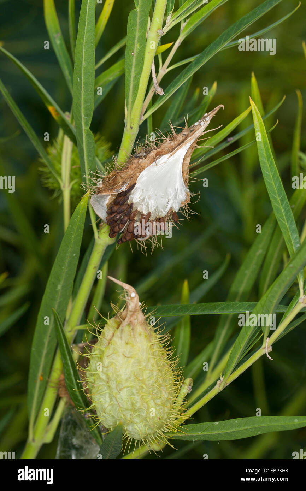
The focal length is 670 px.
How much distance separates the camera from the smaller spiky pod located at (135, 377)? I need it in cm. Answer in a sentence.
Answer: The image puts the smaller spiky pod located at (135, 377) at a depth of 21.5 cm.
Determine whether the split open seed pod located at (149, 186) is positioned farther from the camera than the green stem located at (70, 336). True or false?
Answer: False
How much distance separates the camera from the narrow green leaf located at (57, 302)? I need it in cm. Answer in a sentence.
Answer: The narrow green leaf located at (57, 302) is at a depth of 24.5 cm.
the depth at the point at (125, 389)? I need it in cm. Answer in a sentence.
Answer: The depth of the point at (125, 389) is 21.4 cm.
